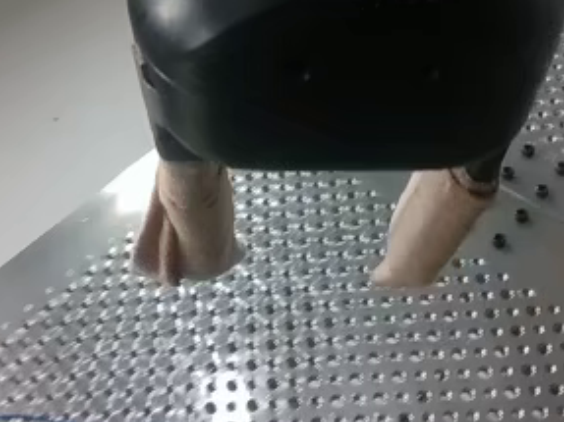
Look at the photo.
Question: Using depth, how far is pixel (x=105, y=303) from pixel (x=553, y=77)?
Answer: 433 mm or so.

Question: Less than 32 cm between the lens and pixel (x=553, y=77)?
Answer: nope

